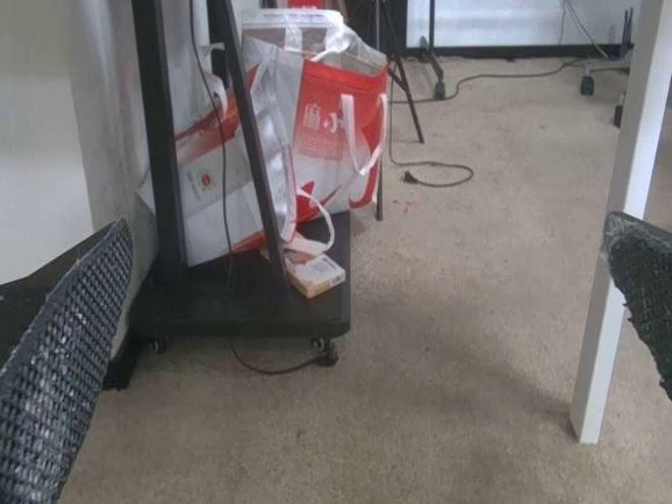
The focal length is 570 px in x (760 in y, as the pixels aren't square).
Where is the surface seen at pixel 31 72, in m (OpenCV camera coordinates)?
(-0.447, -0.197, 0.799)

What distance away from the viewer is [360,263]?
51.88 inches

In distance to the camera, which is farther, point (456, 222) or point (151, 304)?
point (456, 222)

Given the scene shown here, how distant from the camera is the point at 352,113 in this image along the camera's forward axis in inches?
44.01

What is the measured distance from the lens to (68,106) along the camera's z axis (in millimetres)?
815

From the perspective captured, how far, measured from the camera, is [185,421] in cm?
94.7

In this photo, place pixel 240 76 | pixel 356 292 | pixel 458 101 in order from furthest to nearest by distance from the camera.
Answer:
pixel 458 101, pixel 356 292, pixel 240 76

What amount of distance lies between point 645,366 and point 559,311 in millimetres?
177

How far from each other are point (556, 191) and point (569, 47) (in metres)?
1.296

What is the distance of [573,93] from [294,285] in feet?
5.502

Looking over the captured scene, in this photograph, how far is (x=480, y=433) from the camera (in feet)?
3.104

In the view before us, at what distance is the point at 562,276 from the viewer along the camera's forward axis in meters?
1.279

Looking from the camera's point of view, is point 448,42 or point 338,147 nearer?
point 338,147

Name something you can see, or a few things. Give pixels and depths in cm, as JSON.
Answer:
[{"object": "black cart", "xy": [247, 293], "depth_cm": 105.1}]

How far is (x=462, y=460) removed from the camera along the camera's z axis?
2.981 feet

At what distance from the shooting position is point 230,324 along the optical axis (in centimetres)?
99.6

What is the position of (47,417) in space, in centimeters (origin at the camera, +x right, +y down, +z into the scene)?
(-4.3, 1.8, 8.2)

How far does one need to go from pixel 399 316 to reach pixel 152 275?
49.6cm
